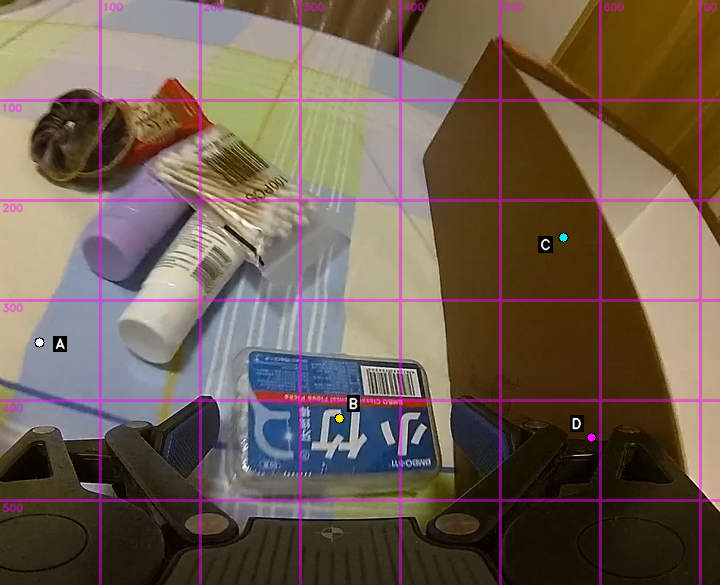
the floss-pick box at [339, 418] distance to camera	156 millimeters.
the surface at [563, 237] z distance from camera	158 millimeters.
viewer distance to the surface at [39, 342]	148 millimeters.
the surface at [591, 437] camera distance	120 millimeters.
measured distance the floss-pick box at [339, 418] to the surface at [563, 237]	114 millimeters.
